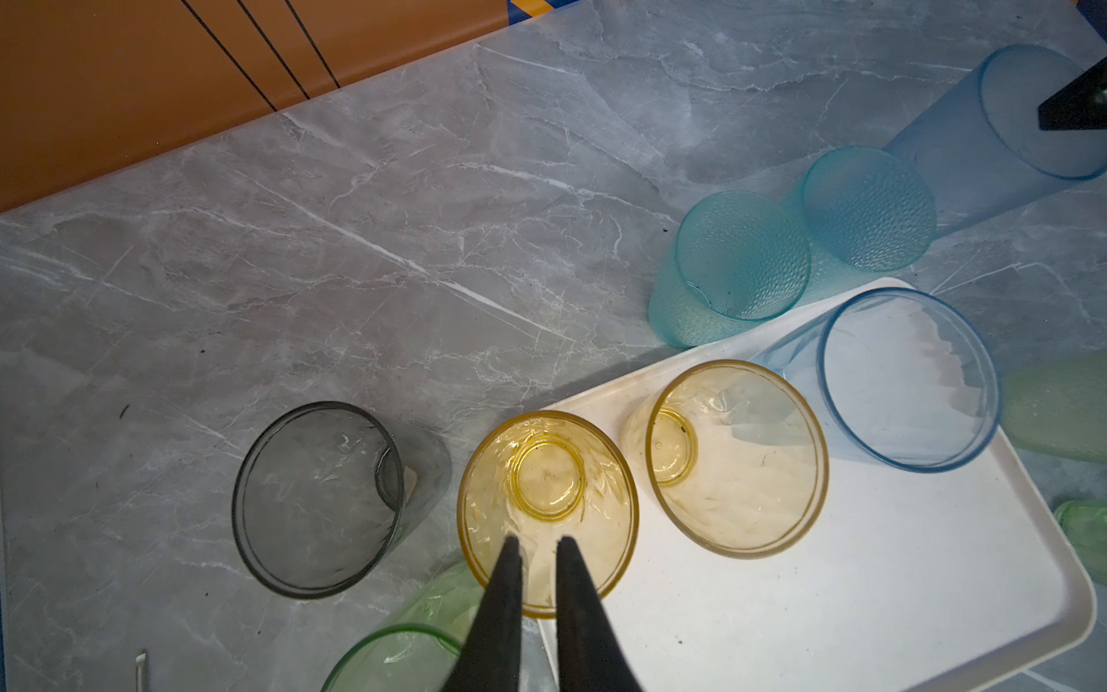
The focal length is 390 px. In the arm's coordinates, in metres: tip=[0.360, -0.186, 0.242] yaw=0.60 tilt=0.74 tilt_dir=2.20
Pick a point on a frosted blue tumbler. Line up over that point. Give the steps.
Frosted blue tumbler: at (989, 164)
Where the gripper would land: (544, 488)
Gap right in the picture: about 0.244 m
Gap up in the picture: about 0.162 m
Picture right, in the arm's axes = (cos(yaw), sin(yaw)) = (cos(0.60), sin(0.60)) = (0.825, 0.565)
Picture up, in the arm's axes = (-sin(yaw), cos(yaw)) = (-0.565, 0.825)
Move = gap right * picture right + gap up * picture up = 0.244 * (0.825, 0.565) + 0.162 * (-0.565, 0.825) = (0.110, 0.272) m
Target = tip + move = (0.360, -0.186) + (0.110, 0.272) = (0.470, 0.086) m
Distance to move = sqrt(0.110^2 + 0.272^2) = 0.293 m
Already lined up (within 0.02 m)? 0.293 >= 0.02, so no
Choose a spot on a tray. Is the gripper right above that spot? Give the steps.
Tray: at (932, 587)
Where the gripper would land: (544, 488)
Gap right in the picture: about 0.287 m
Gap up in the picture: about -0.068 m
Picture right, in the arm's axes = (cos(yaw), sin(yaw)) = (cos(0.60), sin(0.60)) = (0.825, 0.565)
Picture up, in the arm's axes = (-sin(yaw), cos(yaw)) = (-0.565, 0.825)
Move = gap right * picture right + gap up * picture up = 0.287 * (0.825, 0.565) + (-0.068) * (-0.565, 0.825) = (0.275, 0.106) m
Target = tip + move = (0.360, -0.186) + (0.275, 0.106) = (0.635, -0.080) m
Distance to move = sqrt(0.275^2 + 0.106^2) = 0.295 m
Lined up (within 0.02 m)? 0.295 >= 0.02, so no
